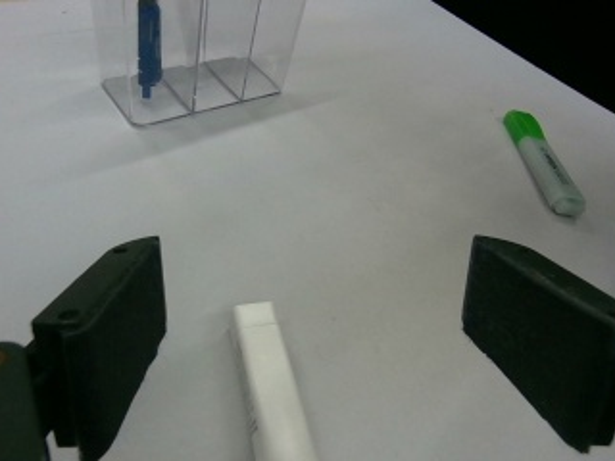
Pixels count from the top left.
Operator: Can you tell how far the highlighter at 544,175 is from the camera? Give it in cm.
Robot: 33.9 centimetres.
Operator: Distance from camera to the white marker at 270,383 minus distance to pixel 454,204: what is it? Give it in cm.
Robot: -13.9 centimetres.
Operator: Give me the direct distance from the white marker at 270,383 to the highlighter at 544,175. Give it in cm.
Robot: 28.5 centimetres.
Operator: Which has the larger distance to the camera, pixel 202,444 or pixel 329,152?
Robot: Pixel 329,152.
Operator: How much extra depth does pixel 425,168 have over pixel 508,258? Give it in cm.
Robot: 24.1 centimetres.
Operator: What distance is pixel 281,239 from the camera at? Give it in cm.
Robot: 24.3 centimetres.
